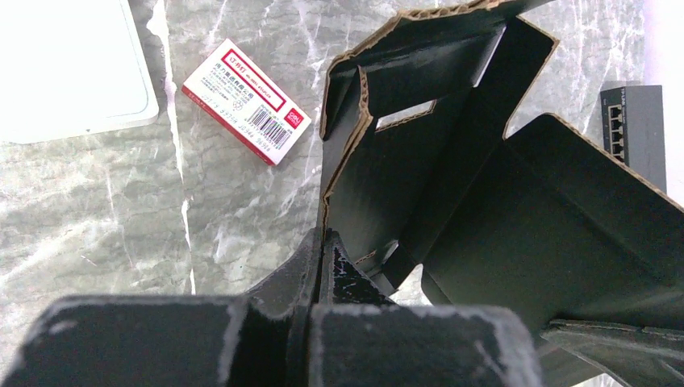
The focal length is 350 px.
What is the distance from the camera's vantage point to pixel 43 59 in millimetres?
154

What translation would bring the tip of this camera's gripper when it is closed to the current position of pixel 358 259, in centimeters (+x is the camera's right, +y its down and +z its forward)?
(1.7, 2.2, 6.5)

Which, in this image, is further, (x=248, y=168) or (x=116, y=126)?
(x=248, y=168)

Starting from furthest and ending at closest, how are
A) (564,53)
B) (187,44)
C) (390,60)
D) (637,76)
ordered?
(637,76), (564,53), (187,44), (390,60)

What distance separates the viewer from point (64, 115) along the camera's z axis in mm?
157

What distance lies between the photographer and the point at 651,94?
43.3cm

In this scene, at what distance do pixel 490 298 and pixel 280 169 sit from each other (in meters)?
0.15

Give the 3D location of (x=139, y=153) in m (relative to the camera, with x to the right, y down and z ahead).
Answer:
(-0.111, -0.023, 0.191)

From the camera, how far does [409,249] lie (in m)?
0.23

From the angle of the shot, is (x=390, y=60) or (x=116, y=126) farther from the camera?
(x=116, y=126)

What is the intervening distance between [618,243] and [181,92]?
22.3cm

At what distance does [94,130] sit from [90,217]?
0.04m

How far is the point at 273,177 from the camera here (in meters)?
0.23

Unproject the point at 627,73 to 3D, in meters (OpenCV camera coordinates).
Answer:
(0.378, -0.161, 0.455)

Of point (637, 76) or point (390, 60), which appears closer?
point (390, 60)

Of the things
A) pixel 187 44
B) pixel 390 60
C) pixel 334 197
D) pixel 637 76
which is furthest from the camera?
pixel 637 76

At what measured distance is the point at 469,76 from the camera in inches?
5.34

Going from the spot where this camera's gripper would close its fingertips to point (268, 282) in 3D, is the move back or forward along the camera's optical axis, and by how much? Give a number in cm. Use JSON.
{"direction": "back", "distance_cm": 6.0}

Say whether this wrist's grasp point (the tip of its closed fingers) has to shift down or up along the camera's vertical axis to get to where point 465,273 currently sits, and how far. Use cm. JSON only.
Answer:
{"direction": "down", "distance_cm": 2.7}

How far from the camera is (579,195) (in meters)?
0.14

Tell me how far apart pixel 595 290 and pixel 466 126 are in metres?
0.09

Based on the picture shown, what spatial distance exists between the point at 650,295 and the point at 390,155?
10.9cm

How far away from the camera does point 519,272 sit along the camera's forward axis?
167 millimetres

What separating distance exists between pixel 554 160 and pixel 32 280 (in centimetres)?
24.7

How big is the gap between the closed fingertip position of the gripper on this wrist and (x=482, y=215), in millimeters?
81

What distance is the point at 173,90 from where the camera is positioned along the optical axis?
0.20 meters

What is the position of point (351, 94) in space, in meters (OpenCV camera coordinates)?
(0.003, -0.030, 0.103)
